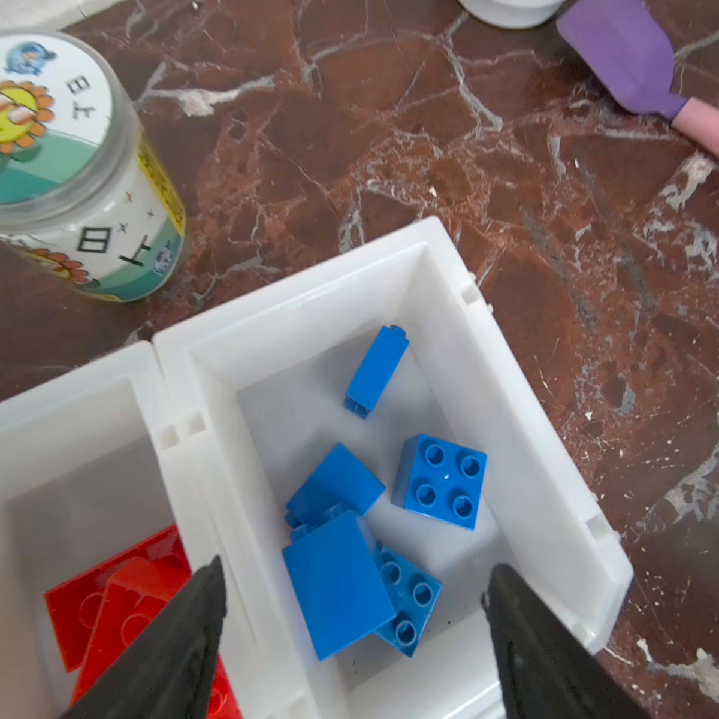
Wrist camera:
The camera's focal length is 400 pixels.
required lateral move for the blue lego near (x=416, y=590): Right
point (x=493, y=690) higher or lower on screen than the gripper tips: Lower
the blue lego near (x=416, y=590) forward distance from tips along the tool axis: 2.2 inches
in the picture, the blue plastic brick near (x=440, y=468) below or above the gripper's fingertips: Above
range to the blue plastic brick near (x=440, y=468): 7.0 inches
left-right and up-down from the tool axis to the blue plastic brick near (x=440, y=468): Right: 1.5 inches, then down: 1.3 inches
